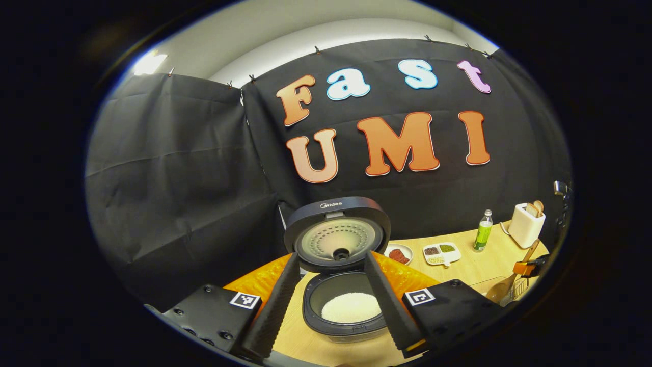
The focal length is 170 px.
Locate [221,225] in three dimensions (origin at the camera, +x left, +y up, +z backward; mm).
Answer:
(523, -220, -679)

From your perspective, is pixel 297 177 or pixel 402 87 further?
pixel 297 177

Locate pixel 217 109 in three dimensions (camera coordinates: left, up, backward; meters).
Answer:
(0.704, 0.574, -0.774)

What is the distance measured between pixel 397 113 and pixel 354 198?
0.61m

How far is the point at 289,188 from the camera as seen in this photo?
1.14m

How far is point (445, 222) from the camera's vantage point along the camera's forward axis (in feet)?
2.22

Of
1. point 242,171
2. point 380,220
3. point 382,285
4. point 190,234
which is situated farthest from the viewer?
point 242,171

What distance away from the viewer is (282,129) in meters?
0.98

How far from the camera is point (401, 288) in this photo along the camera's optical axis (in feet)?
0.24

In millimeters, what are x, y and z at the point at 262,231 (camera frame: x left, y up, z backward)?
(417, -328, -973)

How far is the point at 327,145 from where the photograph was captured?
86.3 cm

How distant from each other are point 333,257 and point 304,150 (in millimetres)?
742

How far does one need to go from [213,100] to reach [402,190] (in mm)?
1296

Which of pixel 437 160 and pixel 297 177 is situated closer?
pixel 437 160

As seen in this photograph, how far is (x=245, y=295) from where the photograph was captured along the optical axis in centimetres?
6.1

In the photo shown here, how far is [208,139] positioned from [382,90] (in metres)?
0.96

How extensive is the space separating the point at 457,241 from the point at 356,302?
1.906 feet

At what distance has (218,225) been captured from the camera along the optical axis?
0.66m

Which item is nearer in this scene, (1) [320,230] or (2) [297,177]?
(1) [320,230]

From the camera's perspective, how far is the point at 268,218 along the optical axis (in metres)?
1.06

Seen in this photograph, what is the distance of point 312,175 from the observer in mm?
985

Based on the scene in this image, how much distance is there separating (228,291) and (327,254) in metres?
0.36

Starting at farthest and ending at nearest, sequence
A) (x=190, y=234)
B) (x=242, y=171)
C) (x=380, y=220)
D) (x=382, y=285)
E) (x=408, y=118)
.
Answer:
(x=242, y=171), (x=408, y=118), (x=190, y=234), (x=380, y=220), (x=382, y=285)
